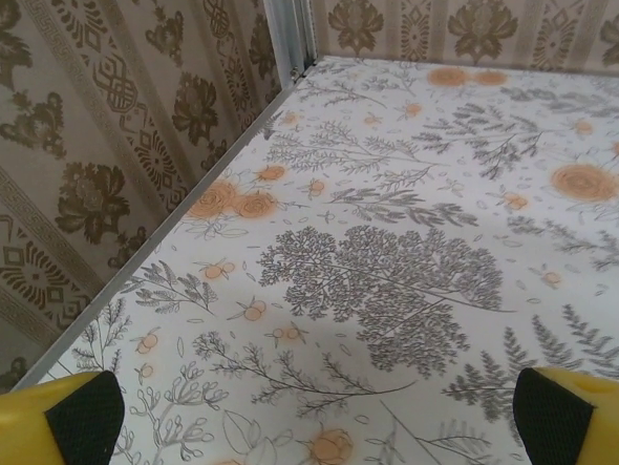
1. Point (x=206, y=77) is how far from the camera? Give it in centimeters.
41.3 cm
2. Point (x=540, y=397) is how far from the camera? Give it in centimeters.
8.2 cm
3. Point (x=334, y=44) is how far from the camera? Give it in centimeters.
51.1 cm
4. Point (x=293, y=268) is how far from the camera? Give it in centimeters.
27.7 cm
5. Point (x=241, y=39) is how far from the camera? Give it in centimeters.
45.1 cm
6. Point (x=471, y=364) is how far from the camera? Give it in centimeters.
21.5 cm
